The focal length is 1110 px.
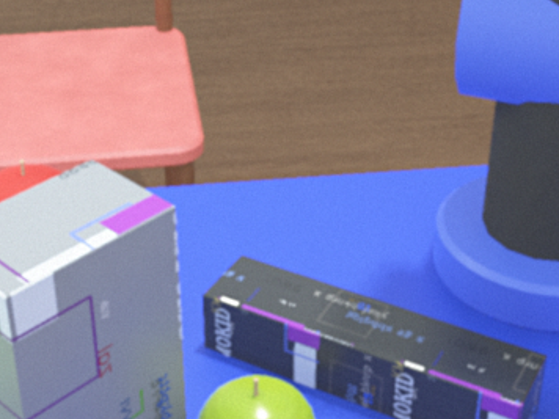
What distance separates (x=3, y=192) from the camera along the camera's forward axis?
0.700 meters

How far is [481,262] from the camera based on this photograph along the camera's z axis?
693mm

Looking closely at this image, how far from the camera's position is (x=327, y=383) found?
25.25 inches

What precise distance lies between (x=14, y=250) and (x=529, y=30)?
306 mm

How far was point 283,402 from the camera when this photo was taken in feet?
1.835

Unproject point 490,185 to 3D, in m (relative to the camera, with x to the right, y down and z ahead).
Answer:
(0.134, -0.015, 0.707)

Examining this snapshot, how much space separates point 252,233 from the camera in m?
0.780

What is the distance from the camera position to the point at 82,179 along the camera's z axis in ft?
1.715

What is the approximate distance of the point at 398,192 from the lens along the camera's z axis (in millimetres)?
825

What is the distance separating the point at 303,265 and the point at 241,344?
0.105m

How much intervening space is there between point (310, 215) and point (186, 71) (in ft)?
3.183

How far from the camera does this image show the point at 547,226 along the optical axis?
0.682m

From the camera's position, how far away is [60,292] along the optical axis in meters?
0.472

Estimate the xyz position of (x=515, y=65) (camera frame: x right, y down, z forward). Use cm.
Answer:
(13.3, -8.1, 62.1)

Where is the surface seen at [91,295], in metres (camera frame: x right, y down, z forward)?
(-0.082, 0.038, 0.487)
